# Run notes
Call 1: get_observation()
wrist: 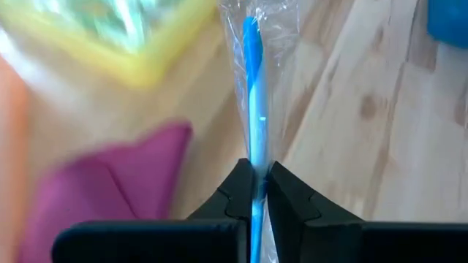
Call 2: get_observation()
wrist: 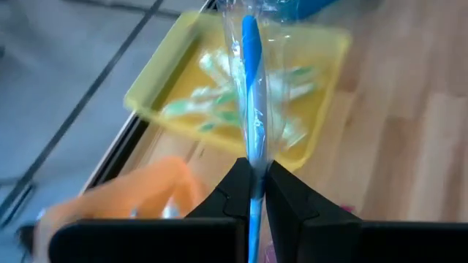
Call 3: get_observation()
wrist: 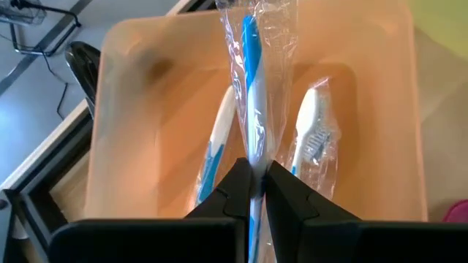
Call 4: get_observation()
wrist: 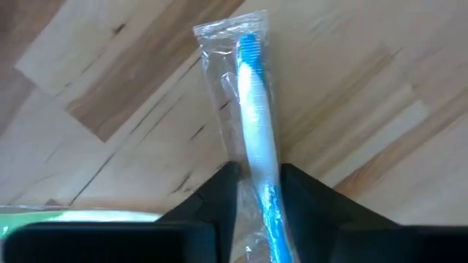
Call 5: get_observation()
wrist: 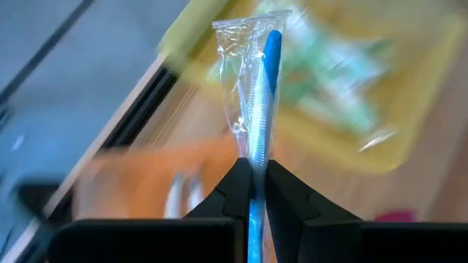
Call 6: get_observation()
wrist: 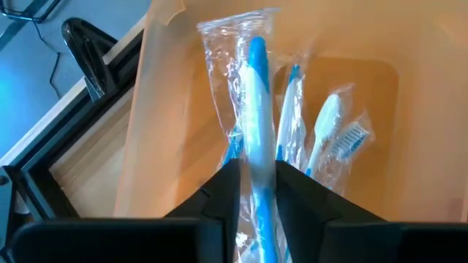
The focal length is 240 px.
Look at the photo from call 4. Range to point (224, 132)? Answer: 99 millimeters.
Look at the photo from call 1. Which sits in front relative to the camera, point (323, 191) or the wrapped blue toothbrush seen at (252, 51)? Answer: The wrapped blue toothbrush seen at (252, 51).
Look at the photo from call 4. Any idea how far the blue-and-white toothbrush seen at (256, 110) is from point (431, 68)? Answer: 76 millimeters.
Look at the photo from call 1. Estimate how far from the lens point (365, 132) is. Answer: 270 millimeters.
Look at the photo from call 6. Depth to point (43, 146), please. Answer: 229 millimeters.
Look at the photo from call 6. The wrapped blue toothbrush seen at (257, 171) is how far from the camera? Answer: 96 millimeters.
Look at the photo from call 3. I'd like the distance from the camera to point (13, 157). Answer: 1427 millimeters.
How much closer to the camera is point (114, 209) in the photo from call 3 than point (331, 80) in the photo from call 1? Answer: 125 millimeters.
